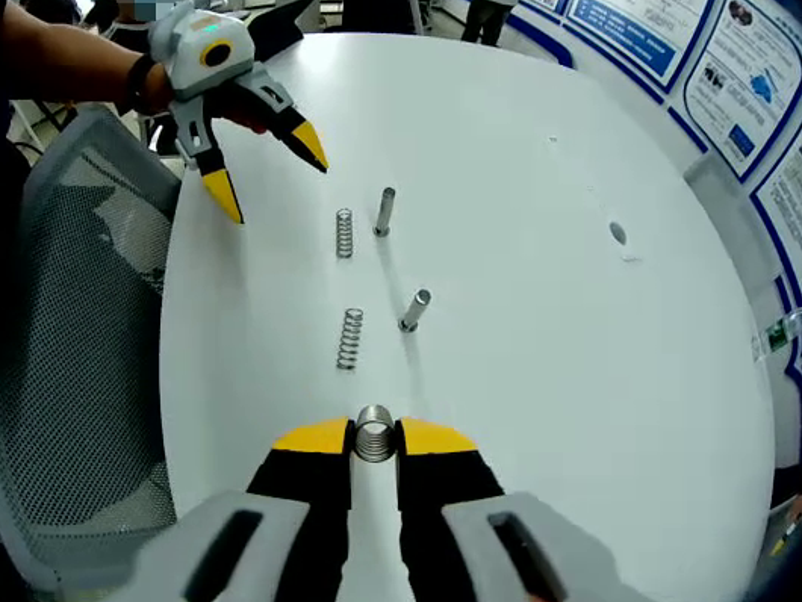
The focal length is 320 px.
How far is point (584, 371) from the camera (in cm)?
26.7
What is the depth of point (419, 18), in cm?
161.7
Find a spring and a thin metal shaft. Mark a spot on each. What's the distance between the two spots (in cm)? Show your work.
Spring: pixel (347, 356), depth ≈ 25.6 cm
Thin metal shaft: pixel (380, 229), depth ≈ 31.7 cm
Offset in the image plane ≈ 11.5 cm
Depth offset = 31.7 - 25.6 = 6.1 cm
Total distance = √(offset in the image plane² + depth offset²) = √(11.5² + 6.1²) = 13.0 cm
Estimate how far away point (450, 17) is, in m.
3.11
